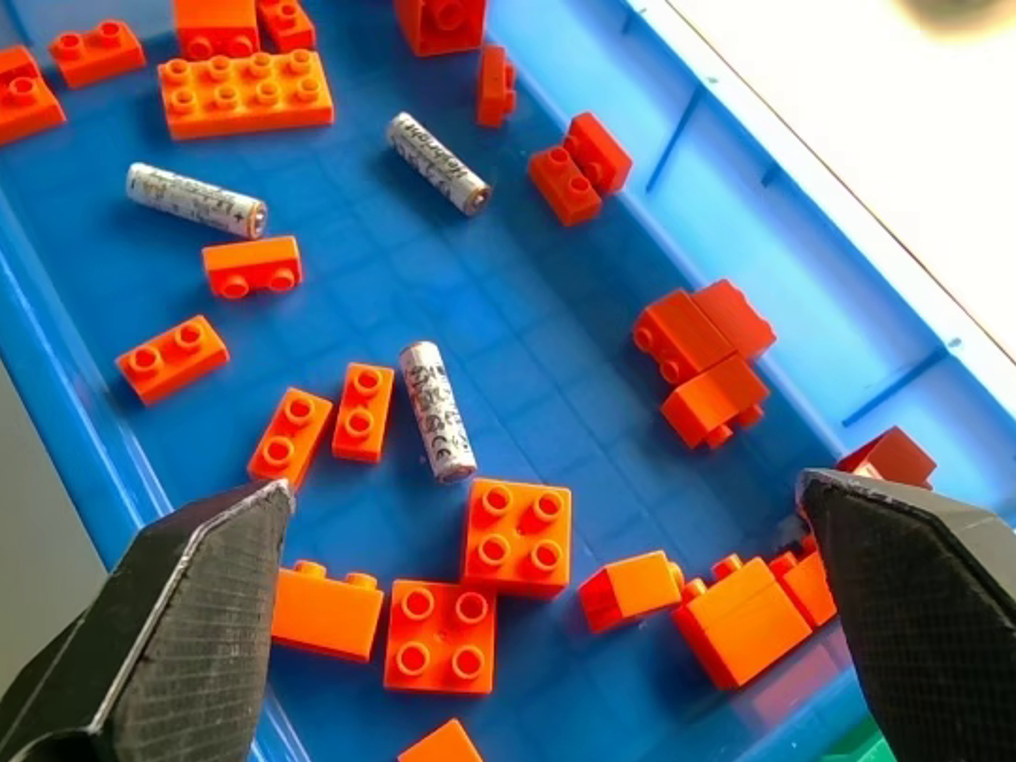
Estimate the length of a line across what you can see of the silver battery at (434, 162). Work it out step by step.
Physical span ~ 4.6 cm
Edge pixels: (390, 122), (484, 206)
Span in the image = sqrt((484 - 390)**2 + (206 - 122)**2) = 126 px
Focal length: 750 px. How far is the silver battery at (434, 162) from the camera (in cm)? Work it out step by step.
Distance = focal length * physical span / span in the image = 750 * 4.6 / 126 = 27.4 cm
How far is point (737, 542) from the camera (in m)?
0.237
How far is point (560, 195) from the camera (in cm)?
27.6
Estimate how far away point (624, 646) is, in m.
0.219
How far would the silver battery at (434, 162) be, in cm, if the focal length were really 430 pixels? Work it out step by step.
Distance = focal length * physical span / span in the image = 430 * 4.6 / 126 = 15.7 cm
